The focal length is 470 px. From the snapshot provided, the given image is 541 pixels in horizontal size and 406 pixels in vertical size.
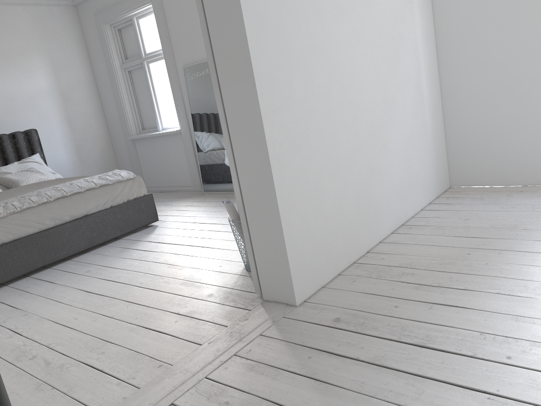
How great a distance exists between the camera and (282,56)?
2.27 m

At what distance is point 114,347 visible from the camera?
2300mm

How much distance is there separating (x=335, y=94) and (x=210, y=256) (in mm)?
1489

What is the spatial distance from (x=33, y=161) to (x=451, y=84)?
15.2 ft

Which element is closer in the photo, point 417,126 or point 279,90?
point 279,90

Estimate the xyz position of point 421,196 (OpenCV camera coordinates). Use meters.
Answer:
(1.15, -0.03, 3.57)

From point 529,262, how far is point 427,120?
1.58m

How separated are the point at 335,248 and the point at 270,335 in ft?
2.36

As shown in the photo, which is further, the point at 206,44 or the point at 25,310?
the point at 25,310

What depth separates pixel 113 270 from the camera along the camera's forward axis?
11.5ft

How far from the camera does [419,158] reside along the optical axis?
353 centimetres

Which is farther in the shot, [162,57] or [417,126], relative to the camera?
[162,57]

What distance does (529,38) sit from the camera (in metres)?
3.37

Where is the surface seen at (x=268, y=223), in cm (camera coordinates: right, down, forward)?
(-1, 11, 233)

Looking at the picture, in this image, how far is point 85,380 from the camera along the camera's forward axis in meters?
2.05

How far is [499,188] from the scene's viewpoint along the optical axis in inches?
147

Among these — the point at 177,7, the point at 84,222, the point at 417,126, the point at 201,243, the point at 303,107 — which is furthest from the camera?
the point at 177,7

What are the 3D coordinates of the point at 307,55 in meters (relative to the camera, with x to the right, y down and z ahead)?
(0.19, -0.75, 2.43)

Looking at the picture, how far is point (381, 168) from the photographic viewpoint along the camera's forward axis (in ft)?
10.1

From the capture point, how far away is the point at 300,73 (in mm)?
2385

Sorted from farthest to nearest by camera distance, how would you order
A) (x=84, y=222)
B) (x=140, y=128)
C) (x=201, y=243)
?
1. (x=140, y=128)
2. (x=84, y=222)
3. (x=201, y=243)

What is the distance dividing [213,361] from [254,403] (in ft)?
1.21

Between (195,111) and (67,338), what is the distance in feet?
12.0
